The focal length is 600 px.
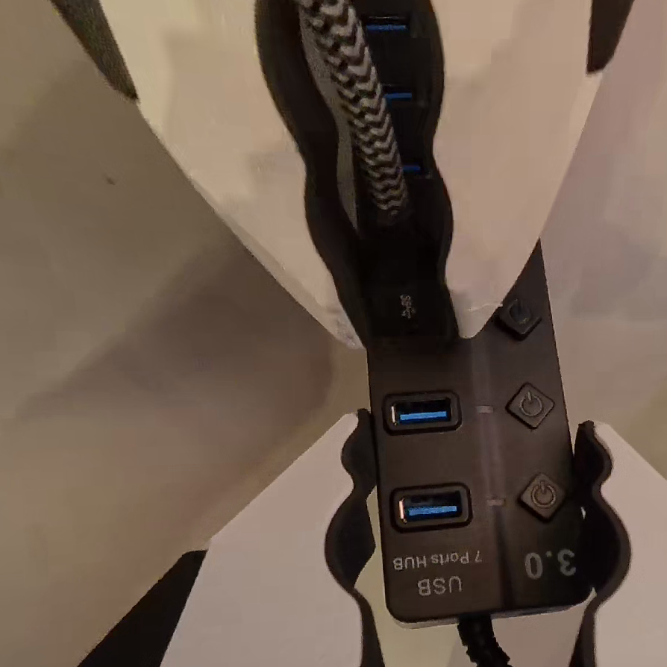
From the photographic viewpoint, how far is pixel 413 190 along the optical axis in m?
0.158

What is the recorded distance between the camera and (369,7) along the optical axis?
0.590 ft

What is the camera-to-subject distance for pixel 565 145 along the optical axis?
9.8cm

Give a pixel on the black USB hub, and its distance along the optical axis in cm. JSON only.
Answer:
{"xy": [480, 466], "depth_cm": 12.6}

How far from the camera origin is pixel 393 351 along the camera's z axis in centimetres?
14.1

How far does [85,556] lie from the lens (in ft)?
0.755

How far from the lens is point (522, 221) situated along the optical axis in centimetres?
10.7

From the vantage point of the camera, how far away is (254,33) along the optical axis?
0.102m
